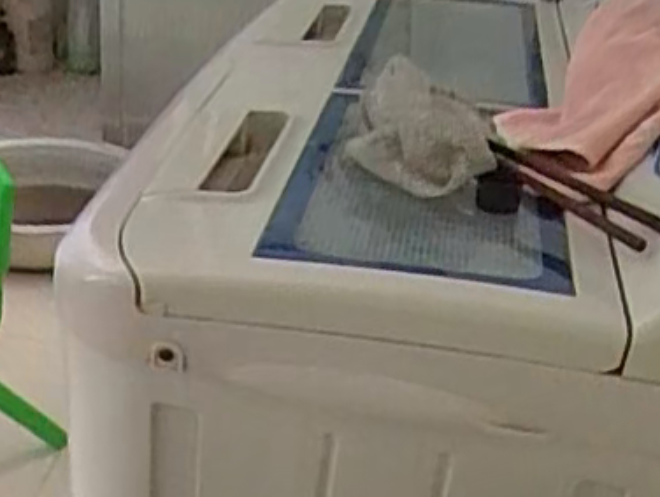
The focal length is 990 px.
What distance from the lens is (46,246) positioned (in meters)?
2.319

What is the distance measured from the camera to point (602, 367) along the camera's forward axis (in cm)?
53.7

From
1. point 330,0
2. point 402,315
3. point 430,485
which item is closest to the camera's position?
point 402,315

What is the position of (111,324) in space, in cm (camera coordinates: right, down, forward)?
(-12.9, 4.5, 59.1)

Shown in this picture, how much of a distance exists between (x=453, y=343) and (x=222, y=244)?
0.210 meters

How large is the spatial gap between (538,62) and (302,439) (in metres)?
0.819

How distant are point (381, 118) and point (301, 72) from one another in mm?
282

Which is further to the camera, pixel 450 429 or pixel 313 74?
pixel 313 74

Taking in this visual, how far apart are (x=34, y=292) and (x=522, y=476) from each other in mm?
1953

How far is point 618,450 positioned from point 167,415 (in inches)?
10.64

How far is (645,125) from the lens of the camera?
677 millimetres

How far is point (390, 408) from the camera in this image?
57.0 centimetres

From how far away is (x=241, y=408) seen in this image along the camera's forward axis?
59.1cm

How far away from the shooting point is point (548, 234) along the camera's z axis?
2.097 ft

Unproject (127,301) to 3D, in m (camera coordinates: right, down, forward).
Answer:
(-0.117, 0.030, 0.577)

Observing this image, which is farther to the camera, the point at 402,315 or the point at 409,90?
the point at 409,90

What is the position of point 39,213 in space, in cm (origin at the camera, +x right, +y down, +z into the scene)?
(-82.1, -9.8, 285.5)

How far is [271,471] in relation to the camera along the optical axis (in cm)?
61.4

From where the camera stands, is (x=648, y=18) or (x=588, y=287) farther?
(x=648, y=18)

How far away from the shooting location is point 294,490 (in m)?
0.622

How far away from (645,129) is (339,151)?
216 millimetres

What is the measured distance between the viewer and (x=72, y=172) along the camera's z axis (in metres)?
2.757

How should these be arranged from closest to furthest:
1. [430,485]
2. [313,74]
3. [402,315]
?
[402,315]
[430,485]
[313,74]
